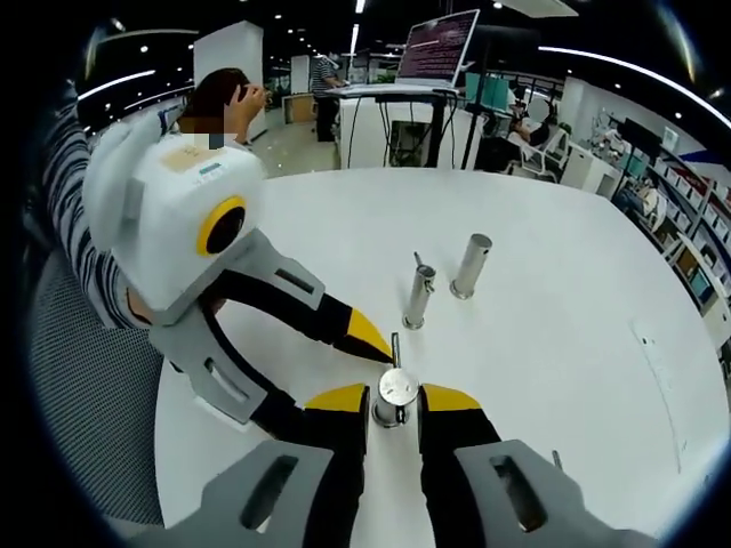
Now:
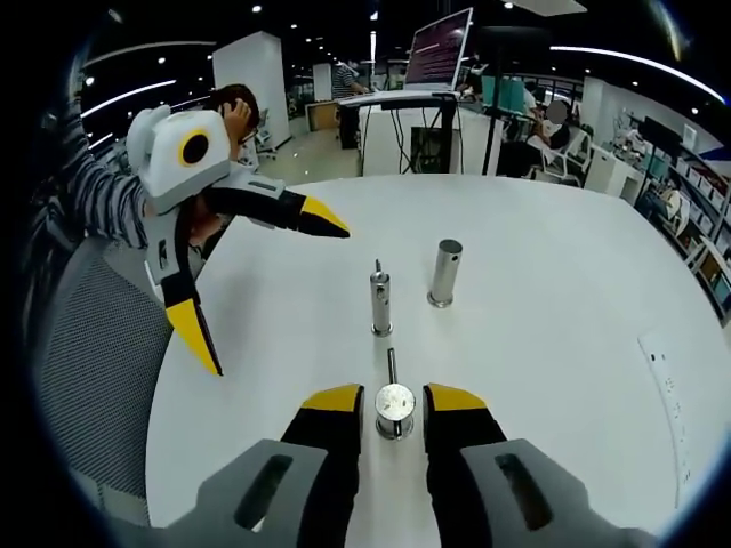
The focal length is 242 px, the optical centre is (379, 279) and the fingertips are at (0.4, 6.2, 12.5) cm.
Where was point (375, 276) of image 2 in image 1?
[422, 270]
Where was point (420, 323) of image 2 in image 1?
[446, 314]
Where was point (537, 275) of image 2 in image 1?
[539, 268]
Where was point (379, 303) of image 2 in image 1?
[424, 295]
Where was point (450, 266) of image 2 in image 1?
[479, 259]
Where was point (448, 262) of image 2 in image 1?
[478, 256]
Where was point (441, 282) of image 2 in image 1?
[466, 274]
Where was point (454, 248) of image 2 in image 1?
[484, 242]
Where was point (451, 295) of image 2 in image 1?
[473, 287]
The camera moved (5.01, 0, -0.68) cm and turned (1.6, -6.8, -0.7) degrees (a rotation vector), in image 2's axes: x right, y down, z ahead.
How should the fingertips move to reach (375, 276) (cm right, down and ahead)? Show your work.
In image 1: (422, 270)
Lens distortion: small
With the camera's turn undone = (422, 270) rotated by (-1.6, 6.8, 0.7) degrees = (452, 277)
Shift in x = 452 − 375 = 77 px
Pixels from centre = 452 − 379 = 73 px
Depth = (focal length × move right − pixels from centre × move ahead) / shift = (242 × 5.01 − 73 × (-0.68)) / 77 = (1212.42 − (-49.64)) / 77 = 1262.06 / 77 = 16.4 cm
Right of the camera = (x − centre x) × depth / focal length = (375 − 379) × 16.4 / 242 = -0.3 cm
Down from the camera = (y − centre y) × depth / focal length = (276 − 279) × 16.4 / 242 = -0.2 cm
Offset = (right, down, depth) − fingertips = (-0.3, -0.2, 16.4) − (0.4, 6.2, 12.5) = (-0.7, -6.4, 3.9) cm
Between the fingers? no
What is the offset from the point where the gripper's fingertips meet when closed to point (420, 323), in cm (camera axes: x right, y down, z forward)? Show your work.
In image 1: (446, 314)
Lens distortion: small
With the camera's turn undone = (446, 314) rotated by (-1.6, 6.8, 0.7) degrees = (478, 324)
Shift in x = 478 − 420 = 58 px
Pixels from centre = 478 − 379 = 99 px
Depth = (focal length × move right − pixels from centre × move ahead) / shift = (242 × 5.01 − 99 × (-0.68)) / 58 = (1212.42 − (-67.32)) / 58 = 1279.74 / 58 = 22.1 cm
Right of the camera = (x − centre x) × depth / focal length = (420 − 379) × 22.1 / 242 = 3.7 cm
Down from the camera = (y − centre y) × depth / focal length = (323 − 279) × 22.1 / 242 = 4.0 cm
Offset = (right, down, depth) − fingertips = (3.7, 4.0, 22.1) − (0.4, 6.2, 12.5) = (3.3, -2.2, 9.6) cm
Between the fingers? no
